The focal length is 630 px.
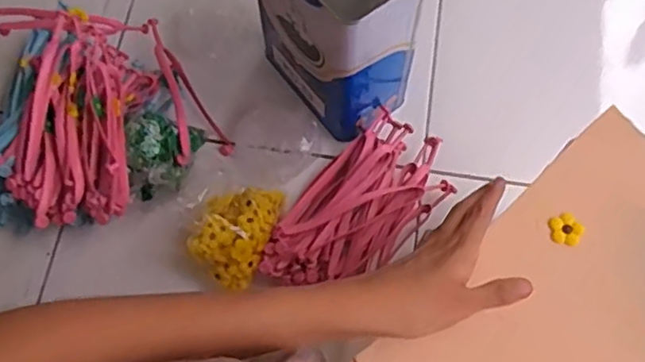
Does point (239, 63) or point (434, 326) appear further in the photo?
point (239, 63)

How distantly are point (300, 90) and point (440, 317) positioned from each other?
1.369 feet

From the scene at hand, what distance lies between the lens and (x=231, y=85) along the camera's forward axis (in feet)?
2.456

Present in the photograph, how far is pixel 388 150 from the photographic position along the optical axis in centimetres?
67.2

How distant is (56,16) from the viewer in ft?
2.248

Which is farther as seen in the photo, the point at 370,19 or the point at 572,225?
the point at 370,19

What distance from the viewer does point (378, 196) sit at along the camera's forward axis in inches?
26.77

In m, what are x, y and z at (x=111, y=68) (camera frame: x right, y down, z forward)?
(-0.231, -0.123, 0.688)

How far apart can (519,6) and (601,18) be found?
0.114 m

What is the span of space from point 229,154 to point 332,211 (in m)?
0.152

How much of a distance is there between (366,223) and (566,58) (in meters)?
0.463

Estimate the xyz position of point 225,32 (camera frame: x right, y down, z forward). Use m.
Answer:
(-0.117, -0.179, 0.757)

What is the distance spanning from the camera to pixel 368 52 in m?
0.581

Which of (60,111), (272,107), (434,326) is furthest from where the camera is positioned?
(272,107)

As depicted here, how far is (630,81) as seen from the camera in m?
0.886

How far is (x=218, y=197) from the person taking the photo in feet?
2.213

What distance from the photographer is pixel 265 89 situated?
0.744m

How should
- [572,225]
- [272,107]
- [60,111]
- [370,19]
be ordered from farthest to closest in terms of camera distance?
1. [272,107]
2. [60,111]
3. [370,19]
4. [572,225]

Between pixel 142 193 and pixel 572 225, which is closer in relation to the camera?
pixel 572 225

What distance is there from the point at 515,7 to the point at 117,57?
1.887 ft

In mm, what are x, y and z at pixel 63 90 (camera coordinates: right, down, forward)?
(-273, -96, 662)

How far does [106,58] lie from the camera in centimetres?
68.7

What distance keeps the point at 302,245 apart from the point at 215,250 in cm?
9.0
